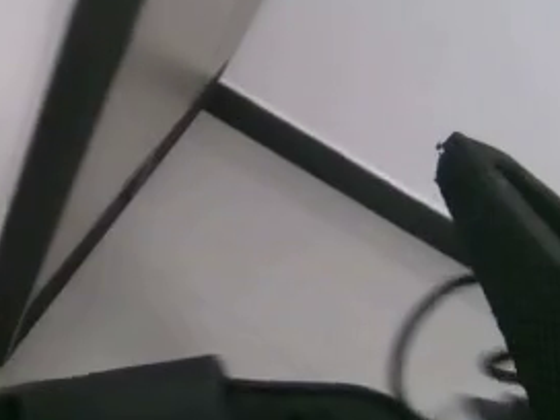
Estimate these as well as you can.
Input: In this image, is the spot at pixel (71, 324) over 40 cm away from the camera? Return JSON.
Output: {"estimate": true}
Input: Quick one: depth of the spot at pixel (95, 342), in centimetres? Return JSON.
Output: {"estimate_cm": 83.5}
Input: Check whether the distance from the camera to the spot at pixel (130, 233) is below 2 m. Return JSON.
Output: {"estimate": true}
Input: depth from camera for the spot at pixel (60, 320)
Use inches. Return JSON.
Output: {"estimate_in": 33.1}
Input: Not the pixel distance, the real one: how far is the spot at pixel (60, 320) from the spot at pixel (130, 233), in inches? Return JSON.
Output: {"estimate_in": 6.8}
